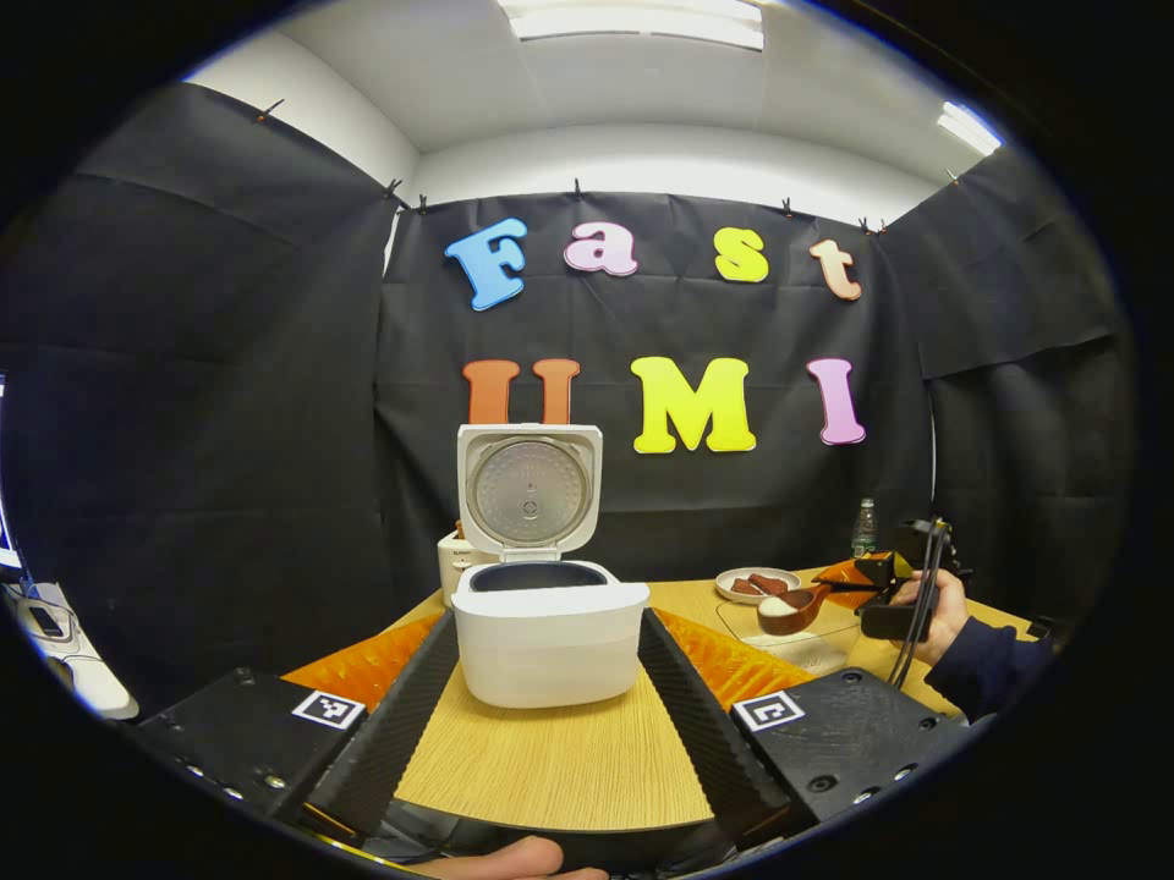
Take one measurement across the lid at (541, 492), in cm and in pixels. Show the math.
Real span ~ 22.6 cm
Endpoints: (459, 492), (598, 492)
Span in the image = 598 - 459 = 139 px
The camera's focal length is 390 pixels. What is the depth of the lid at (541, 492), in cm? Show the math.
Distance = focal length * real span / span in the image = 390 * 22.6 / 139 = 63.4 cm
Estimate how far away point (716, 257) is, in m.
1.049
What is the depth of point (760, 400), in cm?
103.3
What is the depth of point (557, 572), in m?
0.603
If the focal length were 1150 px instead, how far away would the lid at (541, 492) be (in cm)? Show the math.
Distance = focal length * real span / span in the image = 1150 * 22.6 / 139 = 187.0 cm
